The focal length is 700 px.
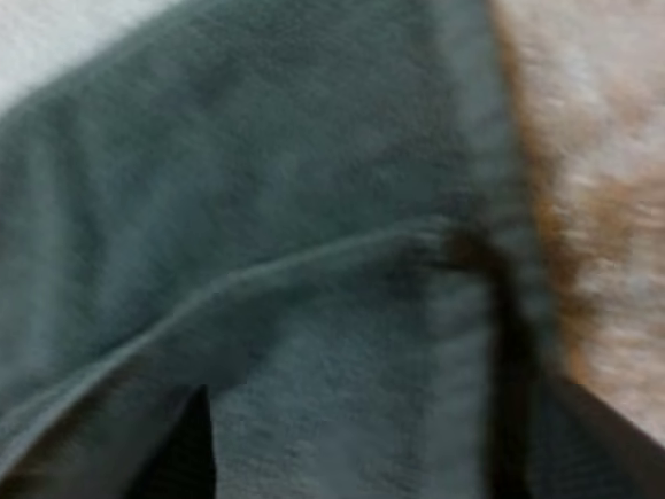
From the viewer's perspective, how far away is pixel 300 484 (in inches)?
6.26

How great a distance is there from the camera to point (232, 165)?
16.5 centimetres

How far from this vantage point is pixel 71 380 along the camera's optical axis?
0.192 meters

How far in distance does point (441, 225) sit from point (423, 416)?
42 mm

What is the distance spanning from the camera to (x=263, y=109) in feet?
0.666

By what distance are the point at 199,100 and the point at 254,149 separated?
6.1 centimetres

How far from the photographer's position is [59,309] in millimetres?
194

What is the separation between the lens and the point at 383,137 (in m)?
0.186

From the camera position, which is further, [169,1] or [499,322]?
[169,1]

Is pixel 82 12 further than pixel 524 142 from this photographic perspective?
Yes

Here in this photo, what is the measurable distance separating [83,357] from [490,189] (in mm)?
120

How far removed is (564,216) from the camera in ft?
0.546

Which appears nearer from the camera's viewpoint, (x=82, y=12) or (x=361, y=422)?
(x=361, y=422)

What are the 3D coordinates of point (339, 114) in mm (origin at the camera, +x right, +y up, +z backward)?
(2, 37, -192)

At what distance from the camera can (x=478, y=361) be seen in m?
0.144

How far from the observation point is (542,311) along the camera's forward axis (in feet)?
0.443

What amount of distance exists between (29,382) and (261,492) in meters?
0.081

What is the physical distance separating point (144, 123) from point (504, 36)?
0.313 ft

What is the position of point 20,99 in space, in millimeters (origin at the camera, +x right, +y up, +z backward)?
(-108, 52, -245)

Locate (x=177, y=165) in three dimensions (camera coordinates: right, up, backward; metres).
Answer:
(-0.038, 0.021, -0.172)
